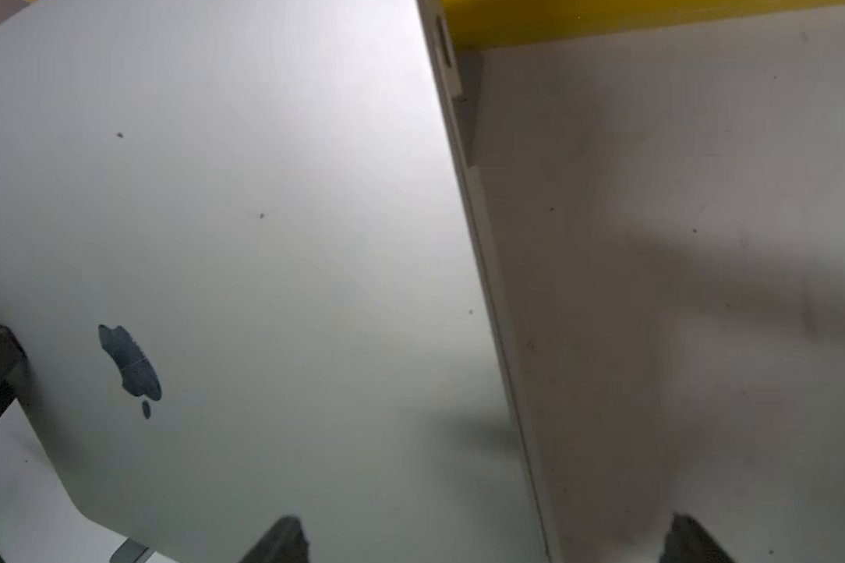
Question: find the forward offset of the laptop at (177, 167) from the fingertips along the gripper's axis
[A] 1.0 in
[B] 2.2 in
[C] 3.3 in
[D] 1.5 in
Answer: [B]

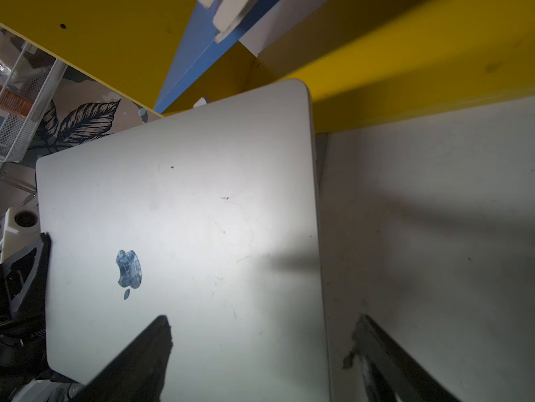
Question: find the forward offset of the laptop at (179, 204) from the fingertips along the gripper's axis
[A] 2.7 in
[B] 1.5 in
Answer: [A]

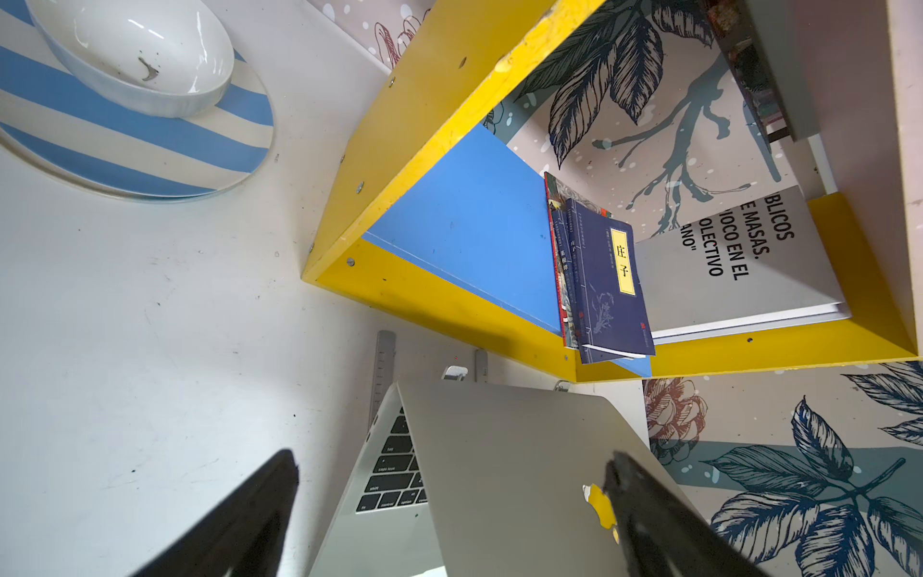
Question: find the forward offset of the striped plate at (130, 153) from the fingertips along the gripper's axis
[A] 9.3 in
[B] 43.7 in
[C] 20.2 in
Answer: [A]

